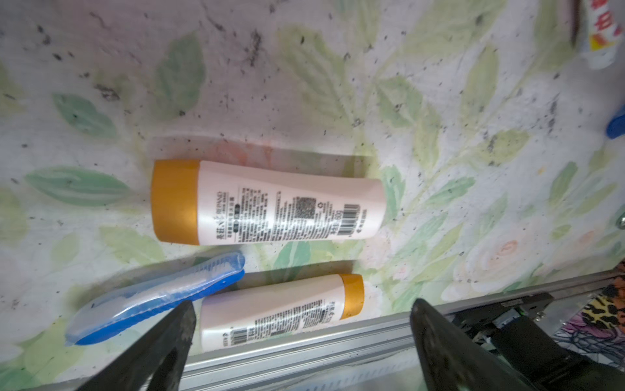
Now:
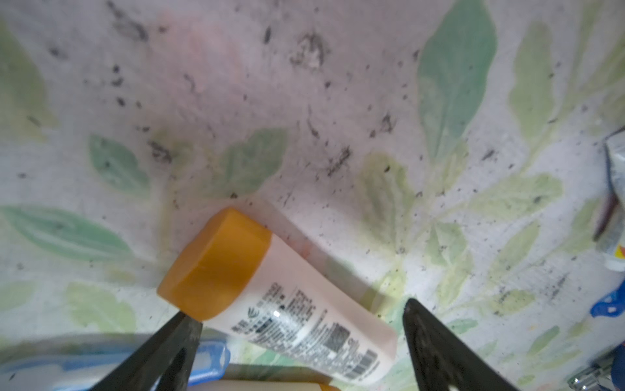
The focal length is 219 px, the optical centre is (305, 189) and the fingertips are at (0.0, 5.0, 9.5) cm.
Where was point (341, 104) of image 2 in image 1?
out of view
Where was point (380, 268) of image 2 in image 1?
[345, 146]
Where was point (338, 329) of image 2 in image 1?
[300, 201]
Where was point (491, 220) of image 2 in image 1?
[436, 61]
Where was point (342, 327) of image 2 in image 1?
[304, 198]
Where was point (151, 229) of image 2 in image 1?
[134, 164]
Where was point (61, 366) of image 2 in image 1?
[124, 296]
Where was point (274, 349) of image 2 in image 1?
[261, 238]
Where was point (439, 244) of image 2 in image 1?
[393, 103]
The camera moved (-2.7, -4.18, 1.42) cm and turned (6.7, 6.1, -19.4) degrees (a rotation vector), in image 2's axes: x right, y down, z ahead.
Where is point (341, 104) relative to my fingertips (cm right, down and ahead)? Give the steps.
Match in image 1: out of view, so can't triangulate
Estimated depth ≈ 7.6 cm
Right of the camera ≈ 1.3 cm
Down from the camera ≈ -2.8 cm
Offset = (right, down, depth) − fingertips = (1.3, -2.8, 7.6) − (0.0, 5.0, 9.5) = (1.3, -7.8, -1.9) cm
Between the fingers? no
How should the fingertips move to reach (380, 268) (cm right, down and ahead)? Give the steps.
Match in image 1: (345, 146)
Lens distortion: small, but non-square pixels can throw off triangulation
Estimated depth ≈ 11.9 cm
Right of the camera ≈ 4.1 cm
Down from the camera ≈ 4.0 cm
Offset = (right, down, depth) − fingertips = (4.1, 4.0, 11.9) − (0.0, 5.0, 9.5) = (4.1, -1.0, 2.4) cm
Between the fingers? no
